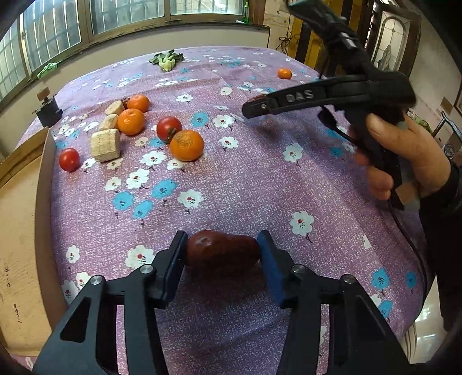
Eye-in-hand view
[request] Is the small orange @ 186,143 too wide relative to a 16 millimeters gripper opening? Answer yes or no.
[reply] yes
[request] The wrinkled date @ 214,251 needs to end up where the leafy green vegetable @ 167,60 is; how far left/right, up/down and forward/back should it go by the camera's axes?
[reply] 130 millimeters to the left, 353 millimeters up, 245 millimeters forward
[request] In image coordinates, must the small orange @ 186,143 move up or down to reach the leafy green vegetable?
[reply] up
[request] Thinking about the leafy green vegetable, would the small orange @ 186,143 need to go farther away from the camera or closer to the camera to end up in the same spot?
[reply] farther
